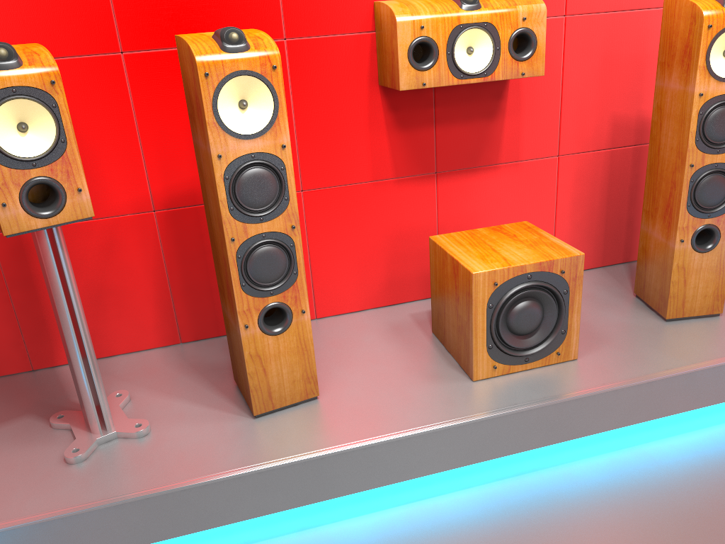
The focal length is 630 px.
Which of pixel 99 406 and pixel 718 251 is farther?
pixel 718 251

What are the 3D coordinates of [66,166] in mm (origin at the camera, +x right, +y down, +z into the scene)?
(-698, -248, 1482)

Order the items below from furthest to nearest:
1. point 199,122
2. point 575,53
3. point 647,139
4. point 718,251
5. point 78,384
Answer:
point 647,139
point 575,53
point 718,251
point 78,384
point 199,122

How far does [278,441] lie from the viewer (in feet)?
5.61

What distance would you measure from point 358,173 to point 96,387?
1098 mm

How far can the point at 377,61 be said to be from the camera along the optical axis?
6.91ft

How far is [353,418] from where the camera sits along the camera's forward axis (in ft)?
5.84

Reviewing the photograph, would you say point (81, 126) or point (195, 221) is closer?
point (81, 126)

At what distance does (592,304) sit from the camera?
2.33 meters

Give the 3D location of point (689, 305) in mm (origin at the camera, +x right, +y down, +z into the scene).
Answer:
(1120, 115, 2151)

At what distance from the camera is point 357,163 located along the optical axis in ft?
7.25

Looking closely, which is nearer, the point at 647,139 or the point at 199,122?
the point at 199,122

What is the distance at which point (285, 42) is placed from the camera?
2011mm

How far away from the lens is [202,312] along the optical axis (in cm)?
226

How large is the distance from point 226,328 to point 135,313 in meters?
0.48

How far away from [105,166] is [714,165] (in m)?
1.92

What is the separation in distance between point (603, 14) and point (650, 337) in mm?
1158

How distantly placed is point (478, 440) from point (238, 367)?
0.73m

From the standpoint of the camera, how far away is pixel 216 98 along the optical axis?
1.48 m

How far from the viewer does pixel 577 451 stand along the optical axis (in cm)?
196

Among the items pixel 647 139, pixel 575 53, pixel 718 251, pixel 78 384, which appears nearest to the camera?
pixel 78 384

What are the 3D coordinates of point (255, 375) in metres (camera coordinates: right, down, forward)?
(-0.30, 0.29, 1.77)

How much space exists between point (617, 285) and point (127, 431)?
6.09 ft
